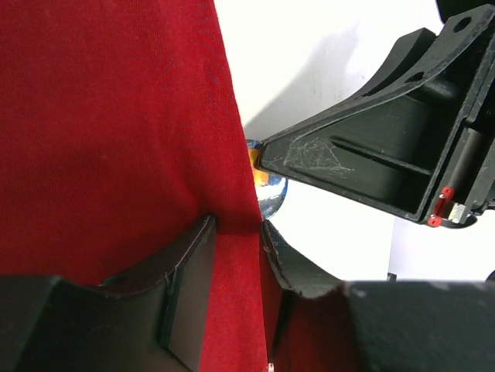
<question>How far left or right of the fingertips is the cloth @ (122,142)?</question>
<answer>Left 0.037 m</answer>
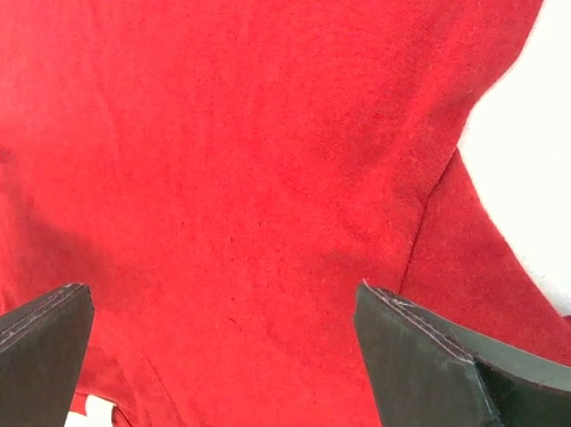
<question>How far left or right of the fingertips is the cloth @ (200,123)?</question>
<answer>Left 0.010 m</answer>
